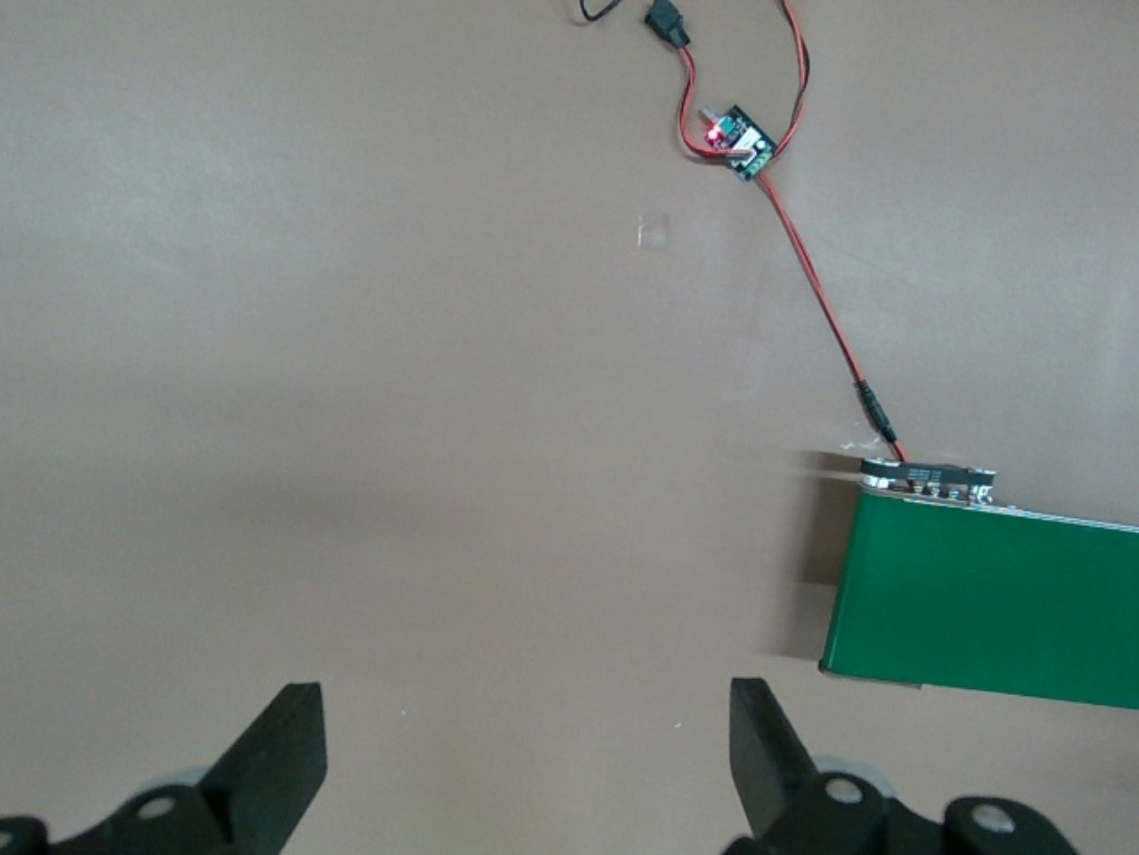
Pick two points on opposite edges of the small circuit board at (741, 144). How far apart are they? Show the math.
Real span ≈ 6.0 cm
Edges: (708, 111), (762, 165)
Span in pixels = sqrt((762 - 708)^2 + (165 - 111)^2) = 76 px
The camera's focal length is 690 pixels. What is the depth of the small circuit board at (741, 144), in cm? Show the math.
Distance from the camera = focal length * real span / span in pixels = 690 * 6.0 / 76 = 54.5 cm
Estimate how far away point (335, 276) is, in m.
0.555
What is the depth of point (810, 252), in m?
0.561
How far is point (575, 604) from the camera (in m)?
0.608
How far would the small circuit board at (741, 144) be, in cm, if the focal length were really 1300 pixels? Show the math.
Distance from the camera = focal length * real span / span in pixels = 1300 * 6.0 / 76 = 102.6 cm
